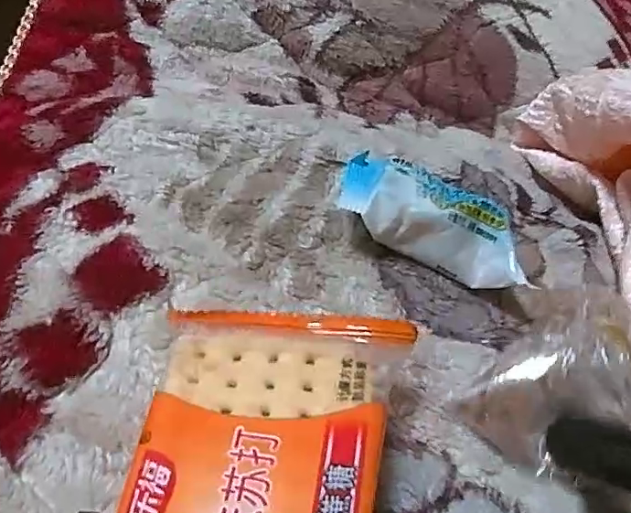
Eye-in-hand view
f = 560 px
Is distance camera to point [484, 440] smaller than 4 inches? No.
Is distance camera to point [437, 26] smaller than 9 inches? No.
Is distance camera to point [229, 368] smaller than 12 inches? Yes.
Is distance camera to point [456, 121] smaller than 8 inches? No.
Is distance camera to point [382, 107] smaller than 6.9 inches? No.
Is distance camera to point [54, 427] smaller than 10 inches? Yes.
